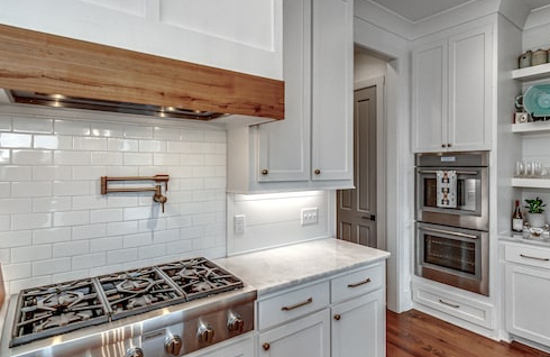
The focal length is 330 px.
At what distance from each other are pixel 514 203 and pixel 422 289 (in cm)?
120

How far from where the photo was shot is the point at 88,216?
1694mm

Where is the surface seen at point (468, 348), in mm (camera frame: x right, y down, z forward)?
(1587, 1391, 2553)

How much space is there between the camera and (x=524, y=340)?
2.54 metres

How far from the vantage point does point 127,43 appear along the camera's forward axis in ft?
4.18

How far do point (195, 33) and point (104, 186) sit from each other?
875 mm

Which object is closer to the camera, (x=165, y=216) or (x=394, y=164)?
(x=165, y=216)

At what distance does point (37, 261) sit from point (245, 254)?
1.04 m

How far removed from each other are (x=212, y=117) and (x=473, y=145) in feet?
7.46

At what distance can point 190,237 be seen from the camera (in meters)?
1.98

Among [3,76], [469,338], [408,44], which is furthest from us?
[408,44]

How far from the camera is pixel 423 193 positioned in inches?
124

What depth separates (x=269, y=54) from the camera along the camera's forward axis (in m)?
1.62

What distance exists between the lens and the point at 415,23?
316cm

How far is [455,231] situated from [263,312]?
2.16m

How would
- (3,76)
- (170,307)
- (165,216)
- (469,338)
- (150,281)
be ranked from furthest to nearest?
(469,338) > (165,216) > (150,281) > (170,307) > (3,76)

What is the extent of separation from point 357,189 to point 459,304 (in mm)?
1525

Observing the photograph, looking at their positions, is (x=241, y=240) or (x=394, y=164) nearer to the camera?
(x=241, y=240)

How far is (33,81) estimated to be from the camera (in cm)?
111

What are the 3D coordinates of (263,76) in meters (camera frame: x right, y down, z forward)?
(-0.05, -0.49, 1.59)

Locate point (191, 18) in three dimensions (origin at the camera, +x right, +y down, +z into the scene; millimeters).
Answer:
(-345, -673, 1418)

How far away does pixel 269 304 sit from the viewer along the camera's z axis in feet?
5.27

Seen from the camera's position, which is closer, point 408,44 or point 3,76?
point 3,76
